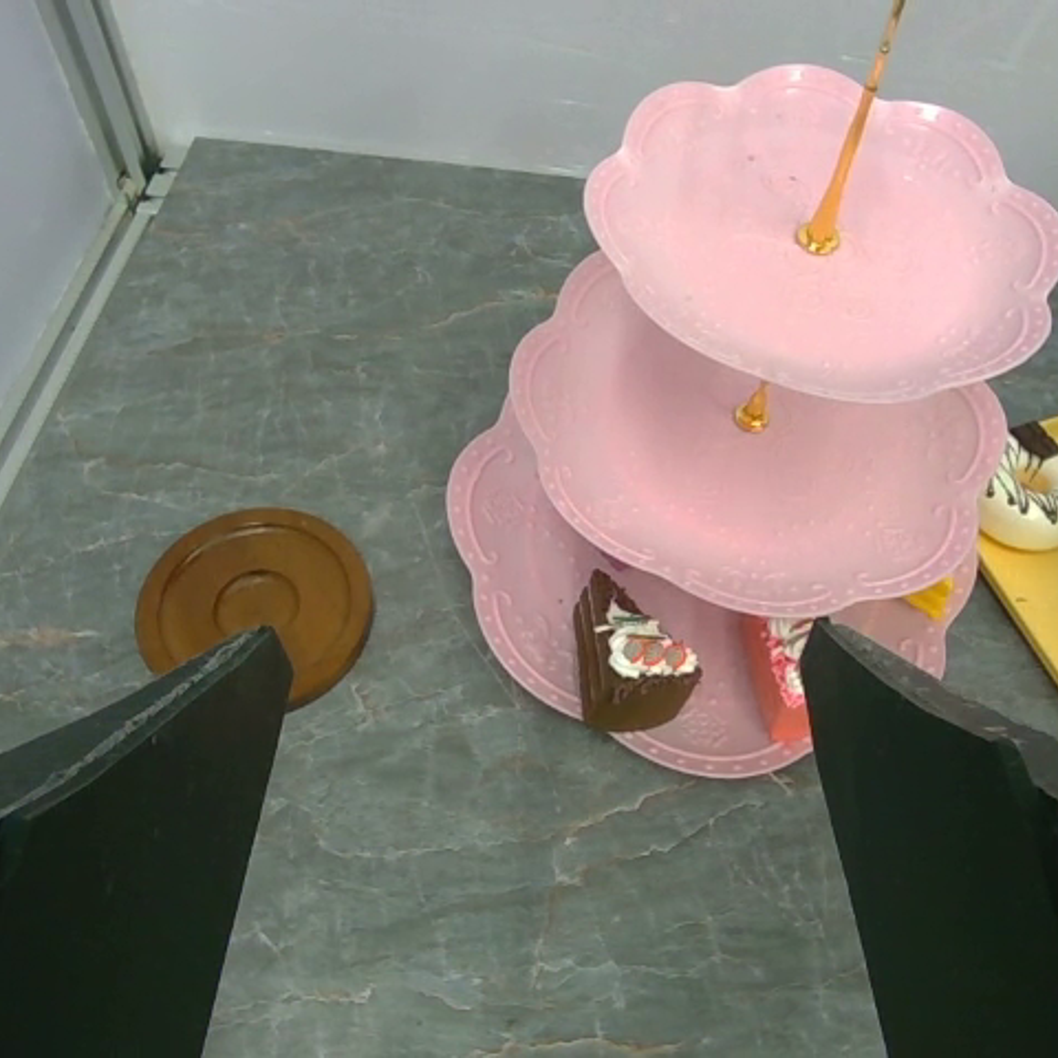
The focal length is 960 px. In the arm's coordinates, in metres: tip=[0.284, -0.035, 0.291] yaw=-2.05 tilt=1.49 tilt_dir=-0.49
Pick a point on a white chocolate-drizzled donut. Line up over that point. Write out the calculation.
White chocolate-drizzled donut: at (1037, 497)
Going straight down, the gripper lands at: (509, 978)
Error right in the picture ~ 0.264 m
Error up in the picture ~ 0.219 m
Picture right, in the arm's axes = (cos(yaw), sin(yaw)) = (cos(-2.05), sin(-2.05)) = (-0.461, -0.887)
Picture up, in the arm's axes = (-sin(yaw), cos(yaw)) = (0.887, -0.461)
Move = error right * picture right + error up * picture up = 0.264 * (-0.461, -0.887) + 0.219 * (0.887, -0.461) = (0.073, -0.335) m
Target = tip + move = (0.284, -0.035) + (0.073, -0.335) = (0.357, -0.370) m
Distance to move = sqrt(0.073**2 + (-0.335)**2) = 0.343 m
Lined up already (within 0.02 m)? 0.343 >= 0.02, so no
